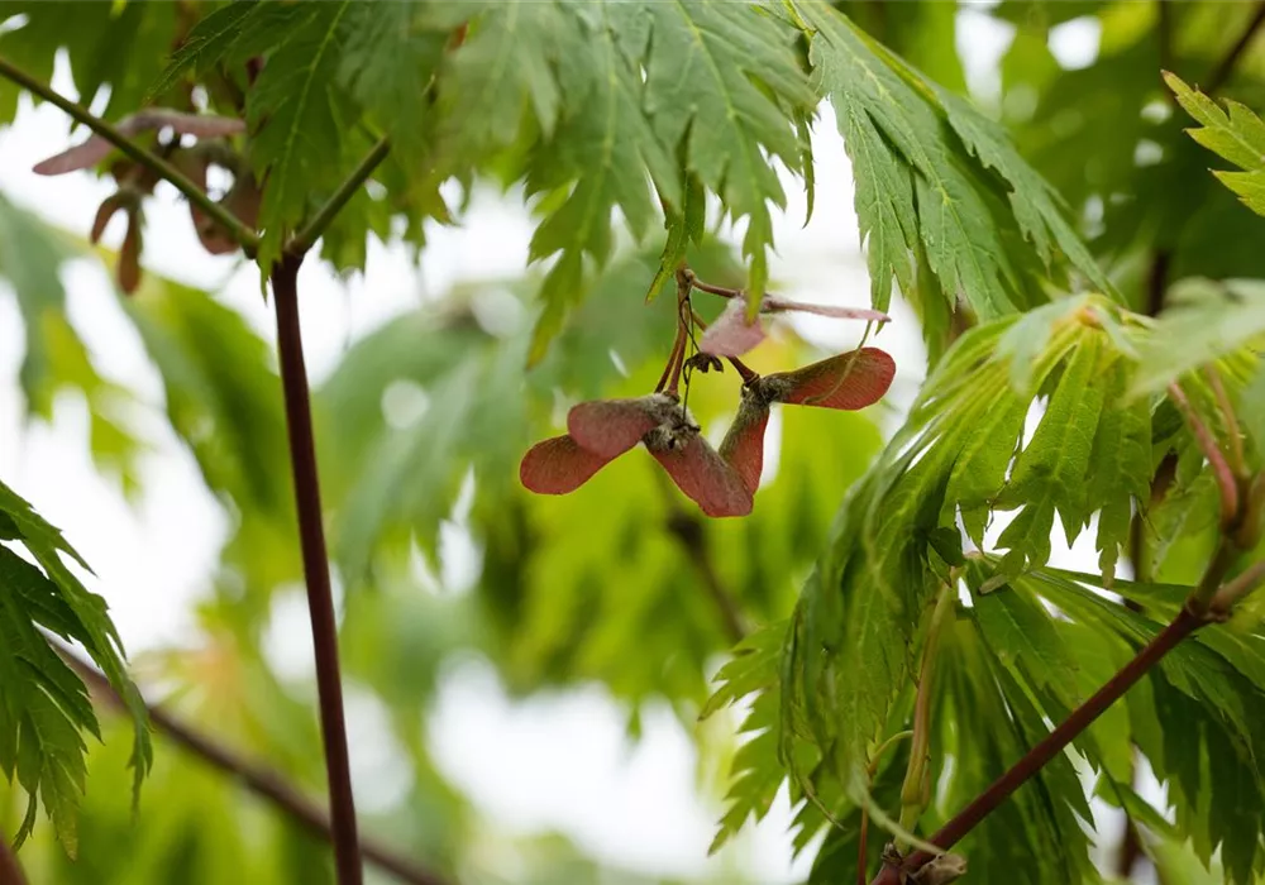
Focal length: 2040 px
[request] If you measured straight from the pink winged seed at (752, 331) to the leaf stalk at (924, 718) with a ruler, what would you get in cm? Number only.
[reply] 7
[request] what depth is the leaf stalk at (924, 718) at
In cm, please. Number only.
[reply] 33
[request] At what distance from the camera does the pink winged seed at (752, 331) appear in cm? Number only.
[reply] 30
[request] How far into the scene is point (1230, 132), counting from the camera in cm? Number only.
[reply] 32
